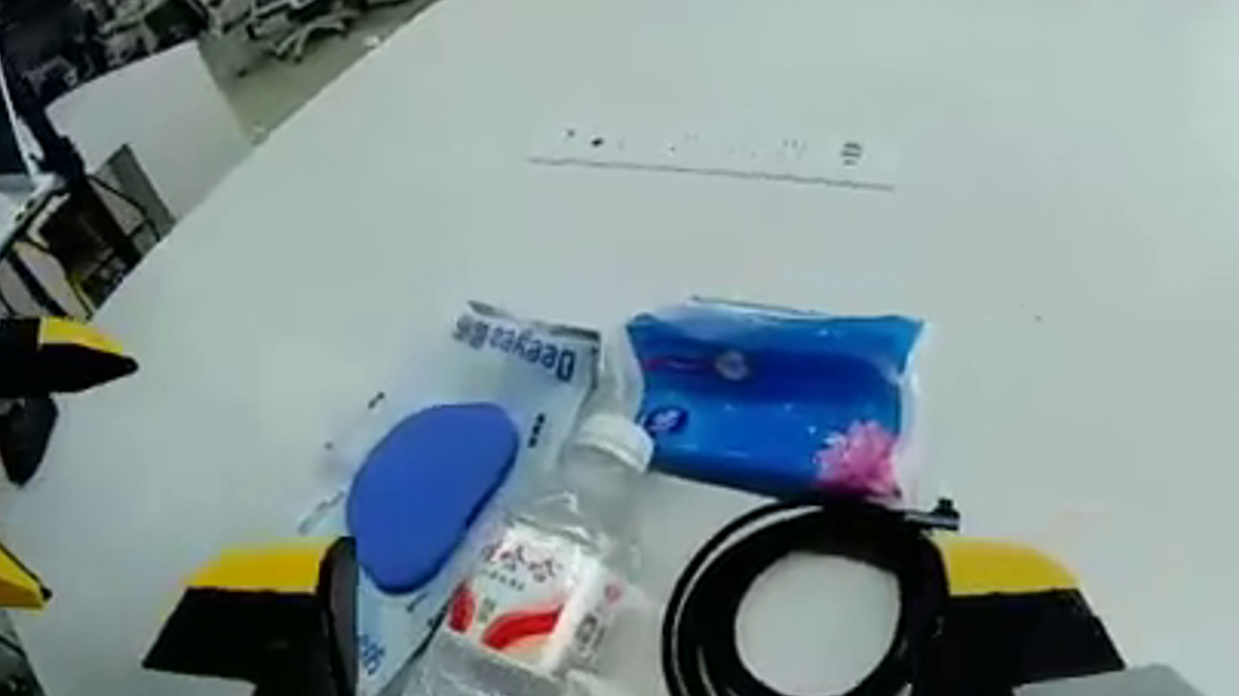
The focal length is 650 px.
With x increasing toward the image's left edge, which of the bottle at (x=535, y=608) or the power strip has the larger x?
The bottle.
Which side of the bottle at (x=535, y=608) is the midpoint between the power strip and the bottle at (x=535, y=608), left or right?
Right.
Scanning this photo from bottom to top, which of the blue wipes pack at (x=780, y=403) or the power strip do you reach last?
The power strip.
